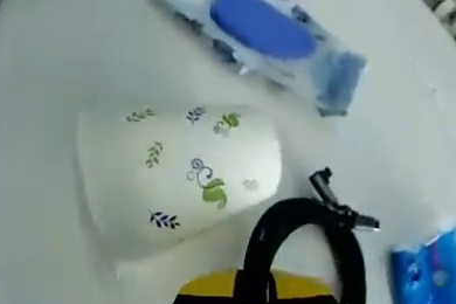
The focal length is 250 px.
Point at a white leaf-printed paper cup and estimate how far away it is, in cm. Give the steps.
Position in the image: (205, 174)
Edge pixels: (176, 110), (184, 239)
Span in the image = sqrt((184 - 176)**2 + (239 - 110)**2) = 129 px
Actual span ~ 5.0 cm
Depth = focal length * actual span / span in the image = 250 * 5.0 / 129 = 9.7 cm
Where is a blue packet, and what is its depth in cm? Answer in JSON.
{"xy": [428, 274], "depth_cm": 15.5}
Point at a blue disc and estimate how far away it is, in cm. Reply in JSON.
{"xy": [241, 13], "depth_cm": 19.2}
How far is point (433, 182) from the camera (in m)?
0.22
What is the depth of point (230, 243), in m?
0.13
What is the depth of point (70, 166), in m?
0.11
